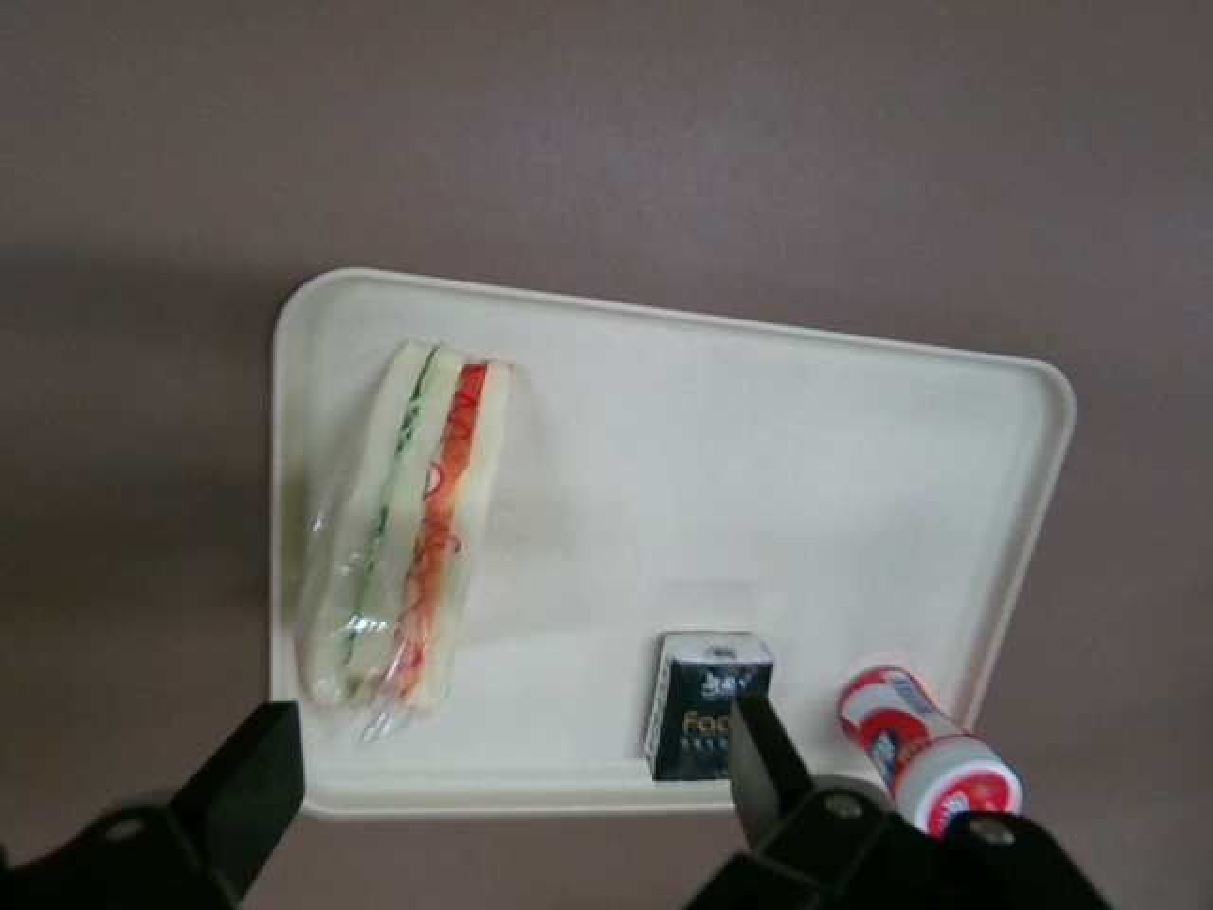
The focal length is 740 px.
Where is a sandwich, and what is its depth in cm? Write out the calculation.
Location: (402, 533)
Opposite edges: (355, 708), (445, 348)
Span in pixels = √((445 − 355)² + (708 − 348)²) = 371 px
True span ≈ 16.1 cm
Depth = focal length × true span / span in pixels = 740 × 16.1 / 371 = 32.1 cm
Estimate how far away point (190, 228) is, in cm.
28.6
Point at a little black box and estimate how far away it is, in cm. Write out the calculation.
Location: (706, 708)
Opposite edges: (695, 782), (720, 633)
Span in pixels = √((720 − 695)² + (782 − 633)²) = 151 px
True span ≈ 8.0 cm
Depth = focal length × true span / span in pixels = 740 × 8.0 / 151 = 39.2 cm
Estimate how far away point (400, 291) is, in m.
0.307
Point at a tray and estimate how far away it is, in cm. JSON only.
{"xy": [815, 476], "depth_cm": 36.9}
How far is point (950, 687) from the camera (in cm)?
42.6
